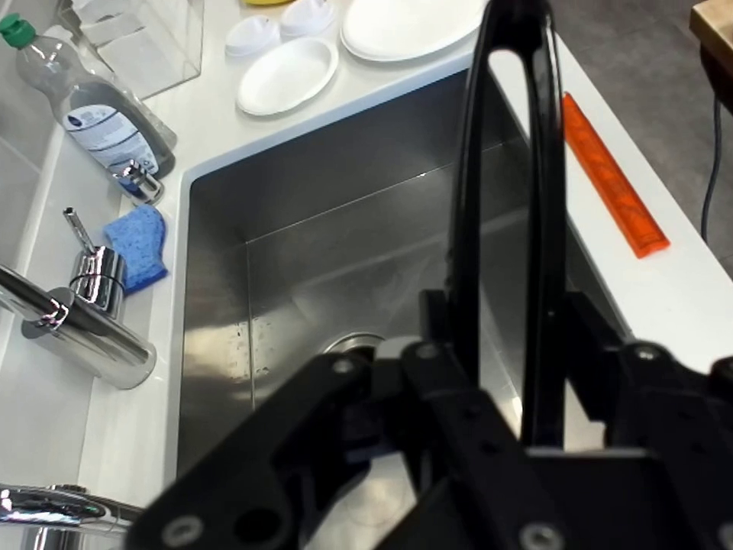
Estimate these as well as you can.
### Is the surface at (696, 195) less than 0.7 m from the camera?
No

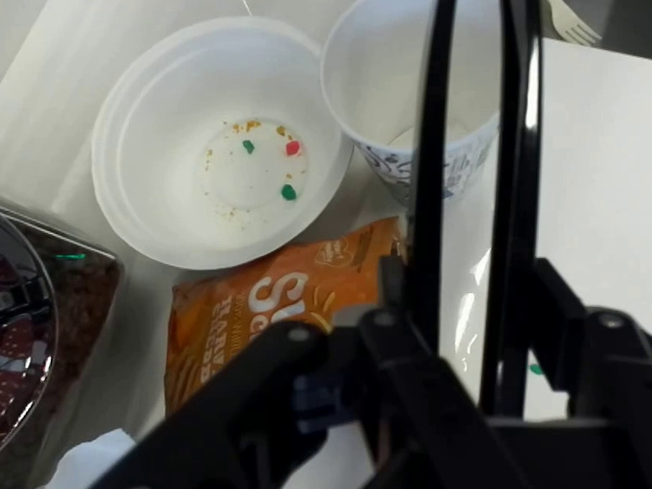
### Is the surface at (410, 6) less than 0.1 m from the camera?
No

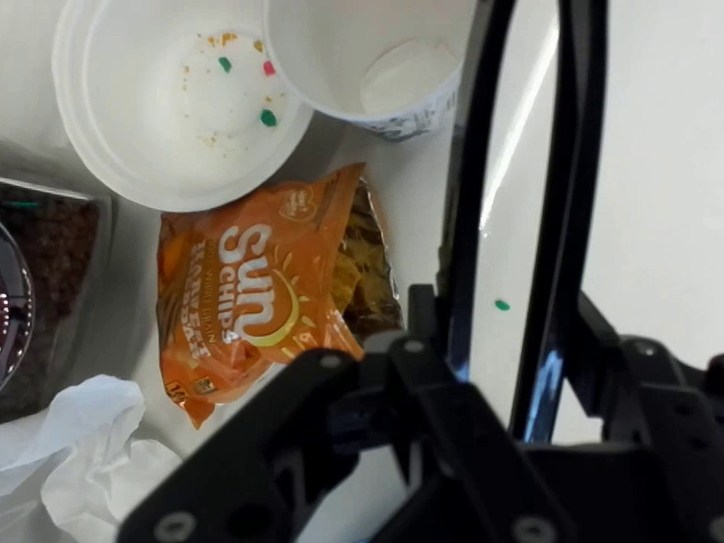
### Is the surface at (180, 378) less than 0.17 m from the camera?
No

